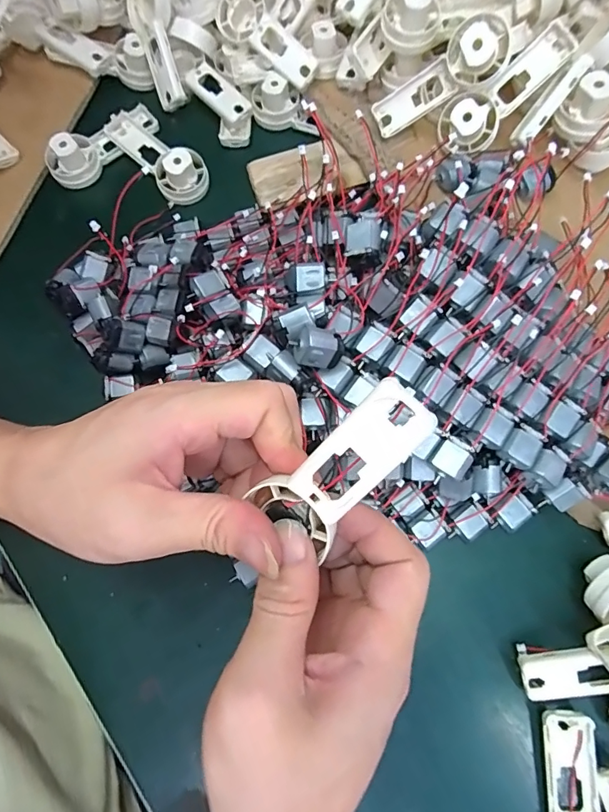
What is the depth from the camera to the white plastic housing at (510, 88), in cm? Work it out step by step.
Opposite edges: (566, 25), (448, 144)
True span parallel to the image plane: about 11.4 cm
Span in pixels = sqrt((566 - 448)^2 + (144 - 25)^2) = 168 px
Focal length: about 460 px
Depth = focal length * true span / span in pixels = 460 * 11.4 / 168 = 31.2 cm
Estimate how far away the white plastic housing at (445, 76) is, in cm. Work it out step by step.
Opposite edges: (382, 138), (507, 24)
True span parallel to the image plane: about 11.5 cm
Span in pixels = sqrt((507 - 382)^2 + (138 - 24)^2) = 169 px
Depth = focal length * true span / span in pixels = 460 * 11.5 / 169 = 31.3 cm
